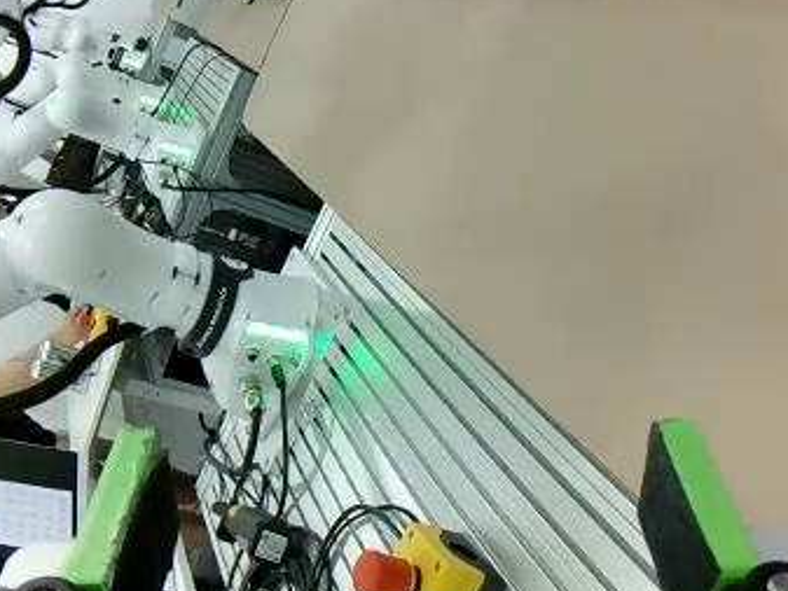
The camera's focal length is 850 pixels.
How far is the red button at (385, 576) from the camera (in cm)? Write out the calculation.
Real span ≈ 4.8 cm
Endpoints: (353, 572), (416, 580)
Apparent span = sqrt((416 - 353)^2 + (580 - 572)^2) = 64 px
Depth = focal length * real span / apparent span = 850 * 4.8 / 64 = 63.8 cm
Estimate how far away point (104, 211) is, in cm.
92.0
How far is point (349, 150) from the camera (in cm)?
77.3
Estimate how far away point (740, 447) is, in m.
0.324
